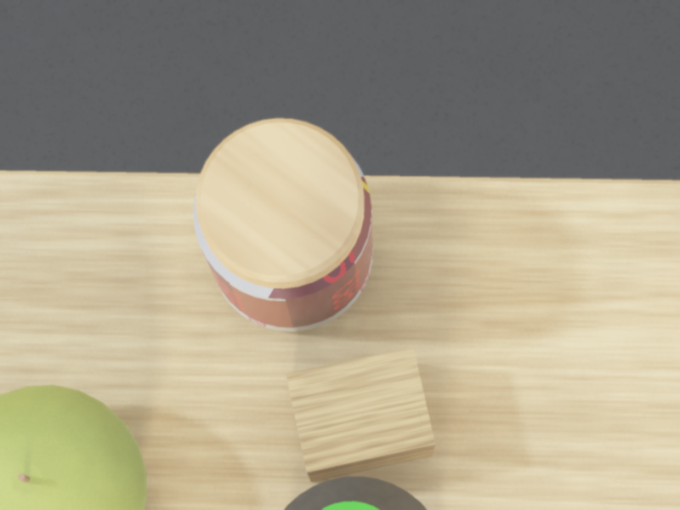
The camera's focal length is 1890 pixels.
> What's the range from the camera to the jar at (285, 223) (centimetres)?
The camera is 65.9 centimeters from the jar at (285, 223).
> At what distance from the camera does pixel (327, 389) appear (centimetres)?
I'd say 70.1 centimeters.
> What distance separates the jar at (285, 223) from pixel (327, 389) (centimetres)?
About 7.5 centimeters, straight-line.
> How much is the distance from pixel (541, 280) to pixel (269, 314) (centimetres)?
approx 11.5 centimeters
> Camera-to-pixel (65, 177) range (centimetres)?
Maybe 76.4 centimeters.
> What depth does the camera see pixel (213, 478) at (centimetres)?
The camera is 73.8 centimeters from pixel (213, 478).
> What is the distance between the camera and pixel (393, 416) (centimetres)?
Around 69.8 centimeters.
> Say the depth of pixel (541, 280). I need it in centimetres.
It's roughly 75.1 centimeters from the lens.
